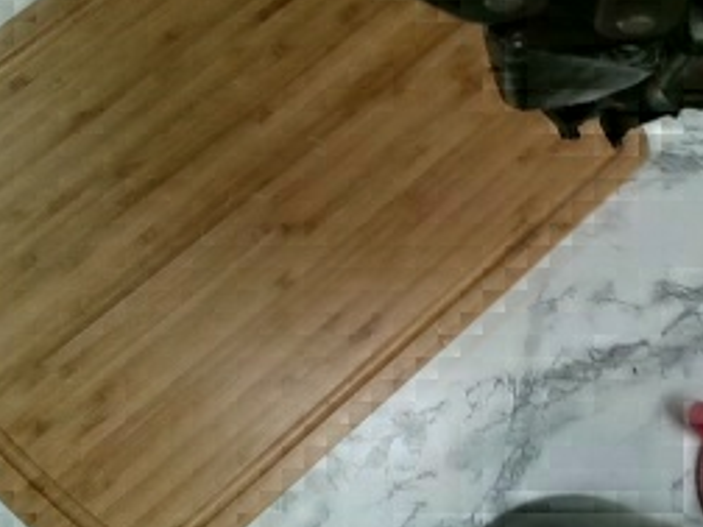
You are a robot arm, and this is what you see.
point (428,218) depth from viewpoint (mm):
501
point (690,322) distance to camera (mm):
513
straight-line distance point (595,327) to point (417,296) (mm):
112
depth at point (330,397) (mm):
484
